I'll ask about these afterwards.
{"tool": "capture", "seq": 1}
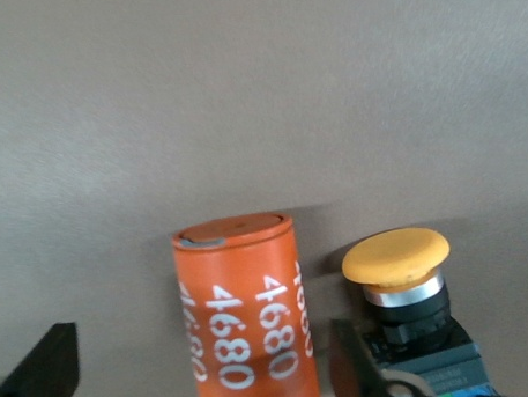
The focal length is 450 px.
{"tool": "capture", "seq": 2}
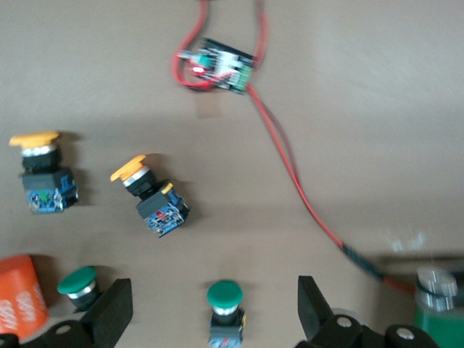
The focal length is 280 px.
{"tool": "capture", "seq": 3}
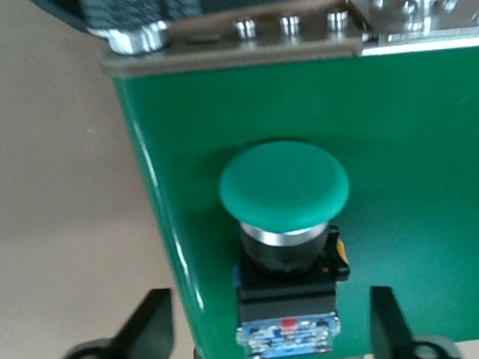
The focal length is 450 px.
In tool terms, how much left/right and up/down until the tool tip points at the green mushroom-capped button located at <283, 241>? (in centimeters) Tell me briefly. Just 0.5 centimetres right and 2.8 centimetres up.
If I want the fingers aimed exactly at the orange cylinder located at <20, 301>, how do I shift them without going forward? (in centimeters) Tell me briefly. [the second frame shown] Jog 22.1 centimetres left and 8.3 centimetres down.
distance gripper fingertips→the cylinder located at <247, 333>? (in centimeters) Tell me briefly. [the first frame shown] Around 2.3 centimetres, I'd say.
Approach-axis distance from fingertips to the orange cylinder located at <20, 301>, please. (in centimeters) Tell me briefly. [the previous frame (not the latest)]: I'd say 13.0 centimetres.
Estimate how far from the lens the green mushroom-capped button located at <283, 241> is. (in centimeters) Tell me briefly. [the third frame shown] Somewhere near 14.9 centimetres.
